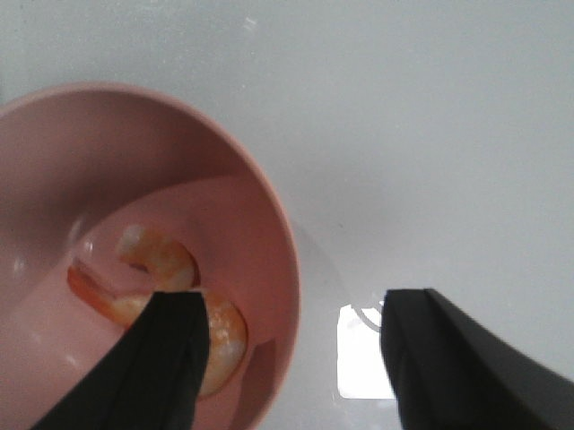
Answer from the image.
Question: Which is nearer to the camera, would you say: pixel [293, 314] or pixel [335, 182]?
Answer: Pixel [293, 314]

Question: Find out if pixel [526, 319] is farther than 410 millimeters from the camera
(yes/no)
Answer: No

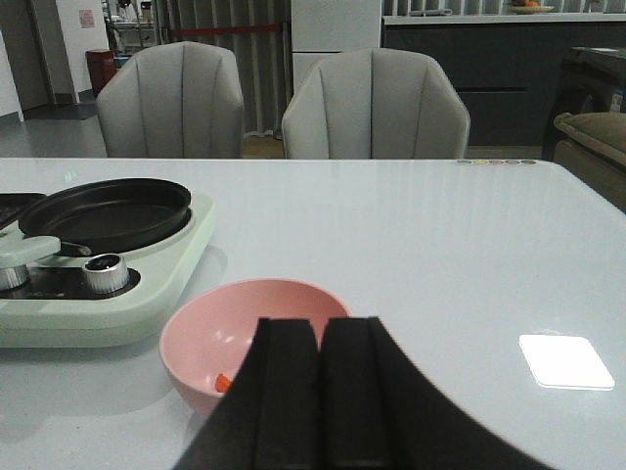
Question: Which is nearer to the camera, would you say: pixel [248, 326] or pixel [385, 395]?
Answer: Pixel [385, 395]

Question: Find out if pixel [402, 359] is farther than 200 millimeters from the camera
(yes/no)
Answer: No

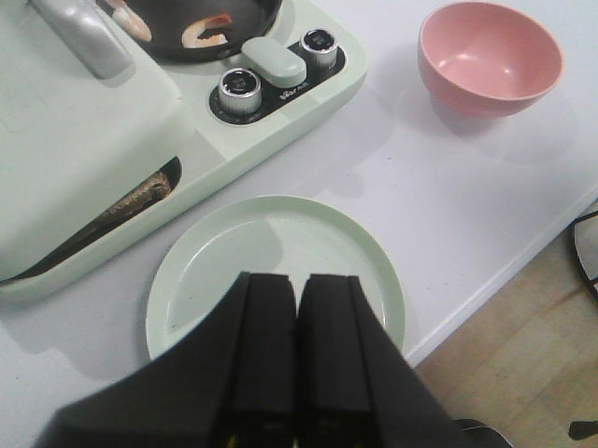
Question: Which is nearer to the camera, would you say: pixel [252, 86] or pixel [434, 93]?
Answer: Pixel [252, 86]

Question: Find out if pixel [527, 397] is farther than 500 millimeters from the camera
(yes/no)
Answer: Yes

